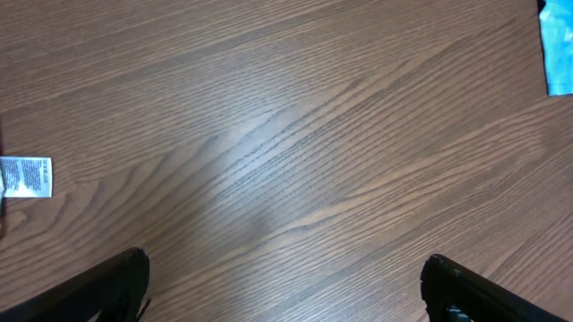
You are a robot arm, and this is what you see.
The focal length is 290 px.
The camera depth at the surface at (355,90) is 346 mm.
The range from the camera to the surface at (310,244) is 320 mm.
The straight-line distance between the surface at (373,136) and the surface at (520,284) is 284 mm.
Of the surface at (175,52) and the surface at (520,284), the camera is closer to the surface at (175,52).
distance from the surface at (355,90) to the surface at (384,85) is roughly 40 mm
The depth of the surface at (393,90) is 358 mm.
From the viewpoint of this photo, the surface at (373,136) is 347 mm away.
